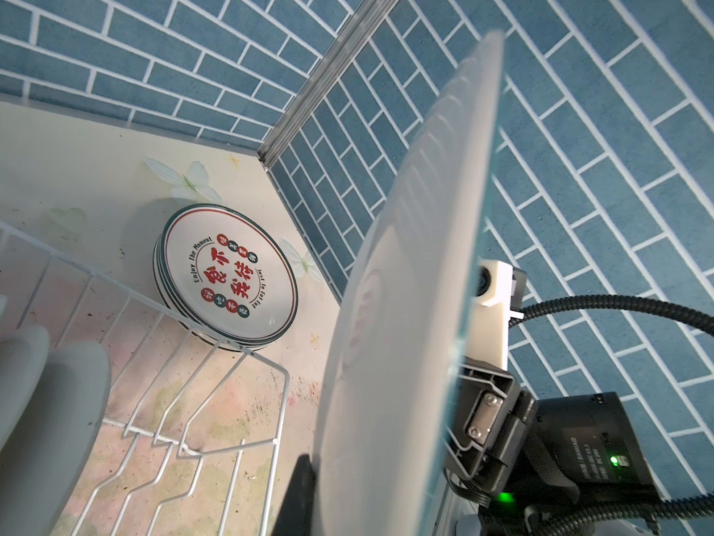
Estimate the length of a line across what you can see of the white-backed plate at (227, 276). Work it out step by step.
True size ≈ 19.4 cm
Opposite edges: (163, 232), (295, 315)
Size in pixels = √((295 − 163)² + (315 − 232)²) = 156 px
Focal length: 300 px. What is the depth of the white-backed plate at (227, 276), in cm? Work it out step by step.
Distance from the camera = focal length × true size ÷ size in pixels = 300 × 19.4 ÷ 156 = 37.3 cm
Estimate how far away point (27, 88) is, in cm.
37.6
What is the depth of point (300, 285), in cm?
56.3
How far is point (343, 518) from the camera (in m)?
0.06
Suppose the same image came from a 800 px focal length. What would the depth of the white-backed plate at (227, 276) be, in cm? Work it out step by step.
Distance from the camera = focal length × true size ÷ size in pixels = 800 × 19.4 ÷ 156 = 99.5 cm
